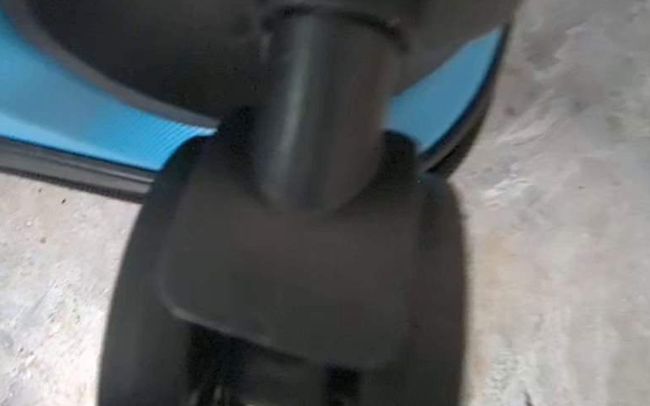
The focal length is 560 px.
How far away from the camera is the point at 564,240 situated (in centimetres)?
26.8

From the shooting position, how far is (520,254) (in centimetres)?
27.0

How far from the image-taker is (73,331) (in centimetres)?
28.9

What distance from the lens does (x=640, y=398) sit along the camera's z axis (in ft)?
0.876

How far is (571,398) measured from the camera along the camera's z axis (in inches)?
10.60

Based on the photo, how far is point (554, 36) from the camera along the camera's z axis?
267mm

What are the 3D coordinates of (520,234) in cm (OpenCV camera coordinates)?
(8.2, 1.1, 27.0)

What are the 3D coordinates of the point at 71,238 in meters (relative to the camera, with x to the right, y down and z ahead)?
(-0.136, 0.018, 0.288)

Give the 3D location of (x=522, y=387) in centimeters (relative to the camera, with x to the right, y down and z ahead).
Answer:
(8.0, 7.1, 27.1)

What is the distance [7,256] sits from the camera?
292 mm

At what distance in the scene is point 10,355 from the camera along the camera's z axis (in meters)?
0.292

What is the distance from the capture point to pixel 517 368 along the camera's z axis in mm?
271
